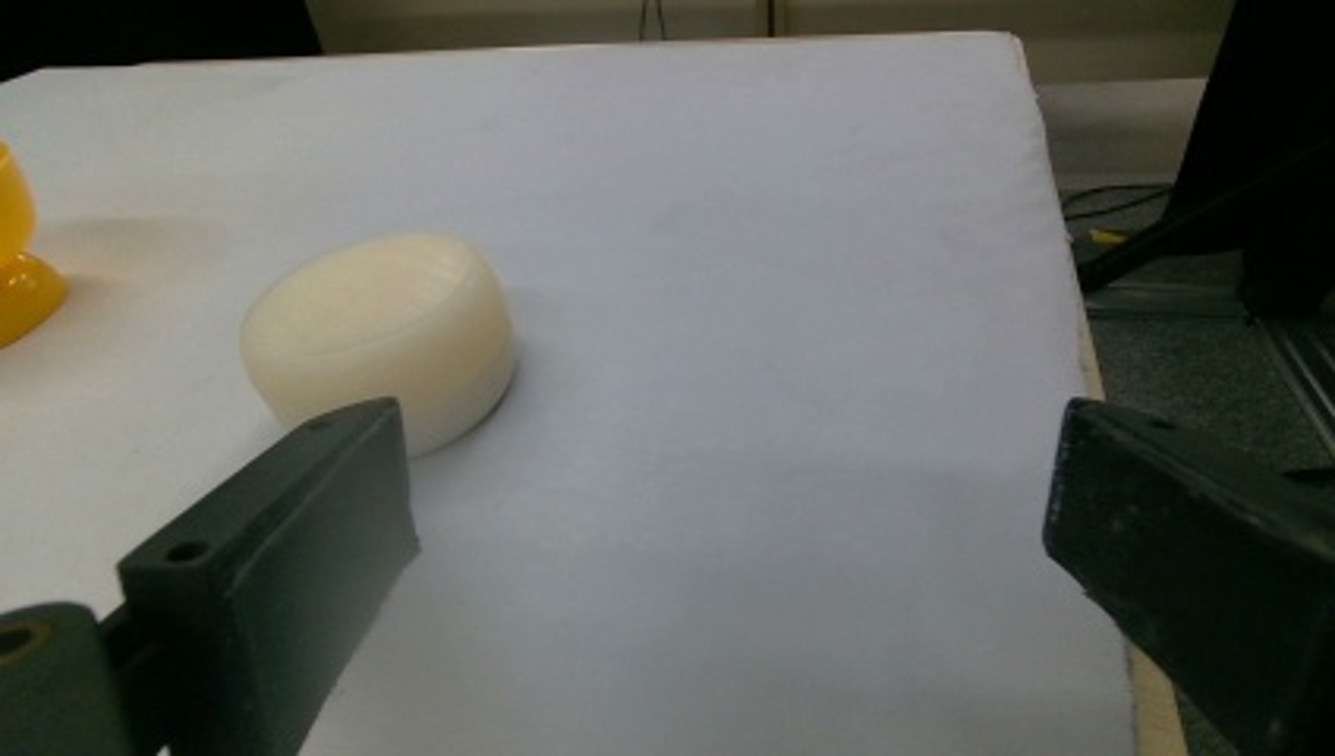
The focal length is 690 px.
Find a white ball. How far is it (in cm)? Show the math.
Location: (376, 322)
Edges: (255, 388), (509, 312)
Size in the image = √((509 - 255)² + (388 - 312)²) = 265 px
True size ≈ 6.3 cm
Depth = focal length · true size / size in the image = 690 · 6.3 / 265 = 16.4 cm
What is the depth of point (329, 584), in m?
0.074
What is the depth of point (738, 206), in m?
0.256
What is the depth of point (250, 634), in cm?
6.0
